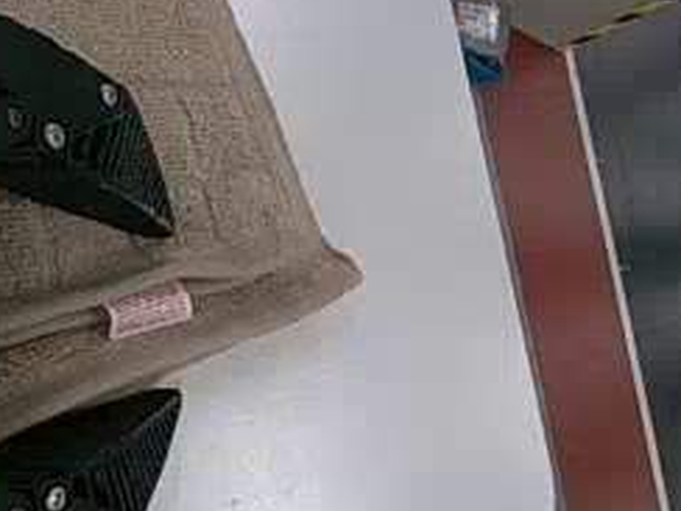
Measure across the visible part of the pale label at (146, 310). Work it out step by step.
Actual span ≈ 2.7 cm
Edge pixels: (111, 321), (191, 298)
Apparent span = √((191 − 111)² + (321 − 298)²) = 83 px
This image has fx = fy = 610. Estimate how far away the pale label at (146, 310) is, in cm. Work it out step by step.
Depth = focal length × actual span ÷ apparent span = 610 × 2.7 ÷ 83 = 19.8 cm
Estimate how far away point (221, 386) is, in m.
0.217
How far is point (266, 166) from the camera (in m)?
0.237
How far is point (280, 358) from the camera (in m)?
0.239
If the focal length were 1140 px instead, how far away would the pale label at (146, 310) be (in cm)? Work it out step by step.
Depth = focal length × actual span ÷ apparent span = 1140 × 2.7 ÷ 83 = 37.1 cm
